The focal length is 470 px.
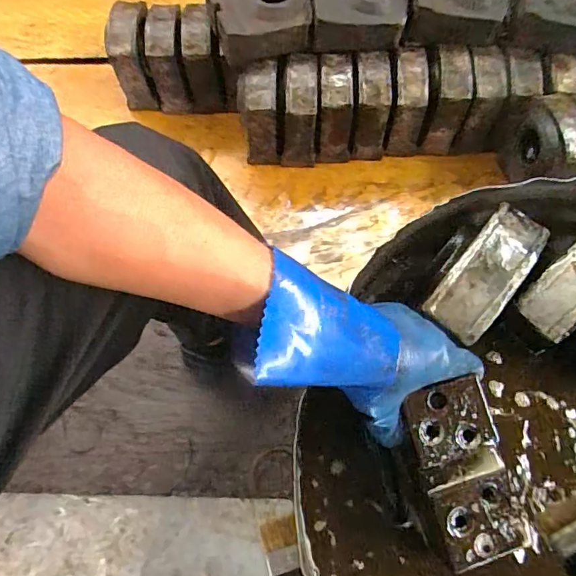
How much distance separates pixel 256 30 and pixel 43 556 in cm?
96.7

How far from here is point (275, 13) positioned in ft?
2.970

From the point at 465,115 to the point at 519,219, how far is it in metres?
0.564

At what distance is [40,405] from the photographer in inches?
15.84

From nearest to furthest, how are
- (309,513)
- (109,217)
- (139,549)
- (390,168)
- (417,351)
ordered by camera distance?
(109,217)
(417,351)
(309,513)
(139,549)
(390,168)

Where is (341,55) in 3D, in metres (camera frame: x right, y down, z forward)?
(0.110, -0.473, 0.960)

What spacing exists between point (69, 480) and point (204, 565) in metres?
0.258

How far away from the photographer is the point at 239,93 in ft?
3.079

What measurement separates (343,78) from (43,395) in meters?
0.797

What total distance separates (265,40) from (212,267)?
759mm

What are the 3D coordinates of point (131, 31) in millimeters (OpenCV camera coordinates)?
(-322, -528, 989)

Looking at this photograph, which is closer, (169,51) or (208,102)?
(169,51)

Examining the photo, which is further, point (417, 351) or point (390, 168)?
point (390, 168)

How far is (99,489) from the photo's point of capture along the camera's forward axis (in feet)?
2.486

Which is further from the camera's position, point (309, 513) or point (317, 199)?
point (317, 199)

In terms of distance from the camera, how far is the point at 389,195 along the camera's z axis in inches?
40.59

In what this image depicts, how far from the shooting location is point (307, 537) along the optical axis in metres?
0.437

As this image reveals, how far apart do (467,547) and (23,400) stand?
385 mm

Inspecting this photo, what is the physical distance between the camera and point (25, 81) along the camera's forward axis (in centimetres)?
26.7

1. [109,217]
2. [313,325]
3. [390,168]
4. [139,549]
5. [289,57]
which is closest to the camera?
[109,217]

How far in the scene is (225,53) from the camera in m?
0.959

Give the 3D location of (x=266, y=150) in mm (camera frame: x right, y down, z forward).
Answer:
(-46, -297, 1024)

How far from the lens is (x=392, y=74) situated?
3.058ft
